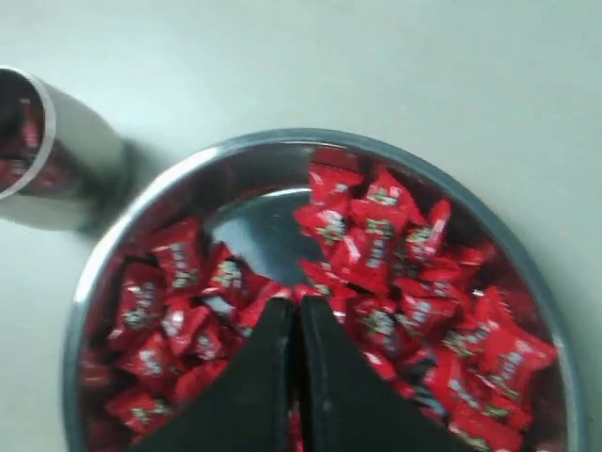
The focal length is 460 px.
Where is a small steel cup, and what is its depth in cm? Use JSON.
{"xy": [63, 162], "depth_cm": 21.4}
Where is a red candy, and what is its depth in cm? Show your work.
Pixel: (143, 286)
Edge pixels: (128, 347), (149, 266)
Apparent size = sqrt((149 - 128)**2 + (347 - 266)**2) = 84 px
Actual size ~ 4.1 cm
Depth = focal length * actual size / apparent size = 460 * 4.1 / 84 = 22.5 cm
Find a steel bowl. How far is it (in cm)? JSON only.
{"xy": [243, 184], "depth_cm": 25.3}
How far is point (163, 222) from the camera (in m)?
0.248
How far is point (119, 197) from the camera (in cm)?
26.6
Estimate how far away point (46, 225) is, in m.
0.241
